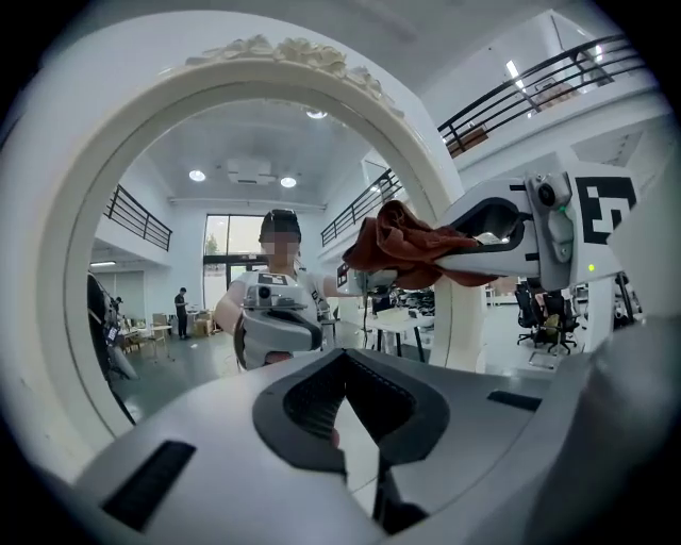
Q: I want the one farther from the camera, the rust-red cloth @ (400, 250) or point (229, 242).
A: point (229, 242)
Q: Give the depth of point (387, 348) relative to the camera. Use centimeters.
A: 279.7 cm
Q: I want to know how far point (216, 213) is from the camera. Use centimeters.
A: 511.1 cm
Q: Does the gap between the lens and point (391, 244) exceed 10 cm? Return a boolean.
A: true
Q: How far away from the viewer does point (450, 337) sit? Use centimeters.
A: 21.0 cm
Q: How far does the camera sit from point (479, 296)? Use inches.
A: 7.9 in
